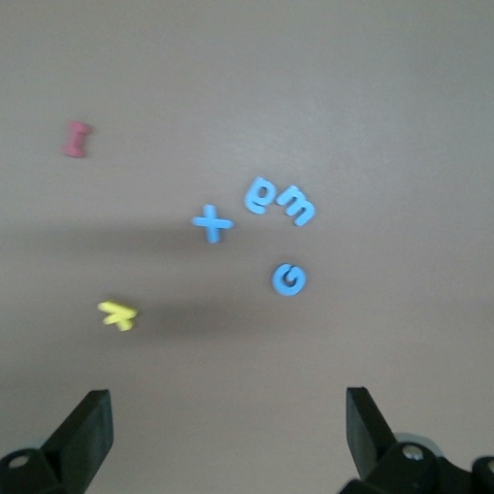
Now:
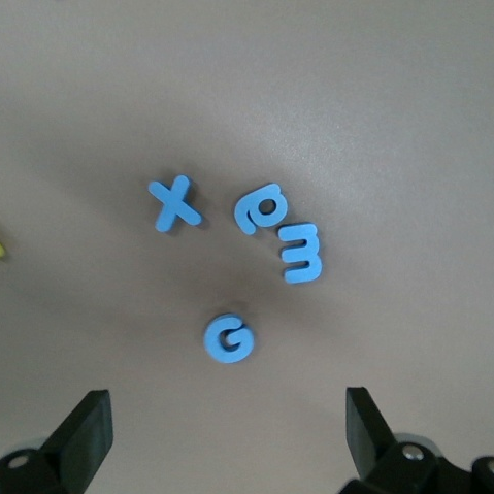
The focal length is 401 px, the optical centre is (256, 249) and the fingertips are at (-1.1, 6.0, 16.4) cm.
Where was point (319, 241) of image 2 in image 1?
[302, 192]
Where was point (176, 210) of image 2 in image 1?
[215, 225]
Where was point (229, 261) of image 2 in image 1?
[260, 235]
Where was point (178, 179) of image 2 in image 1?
[205, 208]
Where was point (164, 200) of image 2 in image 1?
[205, 224]
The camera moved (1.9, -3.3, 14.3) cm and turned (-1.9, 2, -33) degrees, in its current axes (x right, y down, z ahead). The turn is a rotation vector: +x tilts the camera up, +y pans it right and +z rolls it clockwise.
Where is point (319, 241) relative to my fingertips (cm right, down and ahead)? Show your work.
Same point in image 1: (302, 192)
Lens distortion: small
Without the rotation = (302, 192) rotated by (1.9, -2, 33) degrees = (316, 210)
Shift in y = 210 − 241 = -31 px
Pixels from centre = 210 − 249 = -39 px
Depth = (focal length × move down − pixels from centre × move ahead) / shift = (401 × (-3.3) − (-39) × 14.3) / (-31) = (-1323.3 − (-557.7)) / (-31) = -765.6 / (-31) = 24.7 cm
Right of the camera = (x − centre x) × depth / focal length = (319 − 256) × 24.7 / 401 = 3.9 cm
Down from the camera = (y − centre y) × depth / focal length = (241 − 249) × 24.7 / 401 = -0.5 cm
From the fingertips = (right, down, depth) − fingertips = (3.9, -0.5, 24.7) − (-1.1, 6.0, 16.4) = (5.0, -6.5, 8.3) cm
Would the fingertips close on that exact spot? no
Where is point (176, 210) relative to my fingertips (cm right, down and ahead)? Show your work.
Same point in image 1: (215, 225)
Lens distortion: small
Without the rotation = (215, 225) rotated by (1.9, -2, 33) degrees = (225, 190)
Shift in x = 225 − 176 = 49 px
Pixels from centre = 225 − 256 = -31 px
Depth = (focal length × move right − pixels from centre × move ahead) / shift = (401 × 1.9 − (-31) × 14.3) / 49 = (761.9 − (-443.3)) / 49 = 1205.2 / 49 = 24.6 cm
Right of the camera = (x − centre x) × depth / focal length = (176 − 256) × 24.6 / 401 = -4.9 cm
Down from the camera = (y − centre y) × depth / focal length = (210 − 249) × 24.6 / 401 = -2.4 cm
From the fingertips = (right, down, depth) − fingertips = (-4.9, -2.4, 24.6) − (-1.1, 6.0, 16.4) = (-3.8, -8.4, 8.2) cm
Would the fingertips close on that exact spot? no
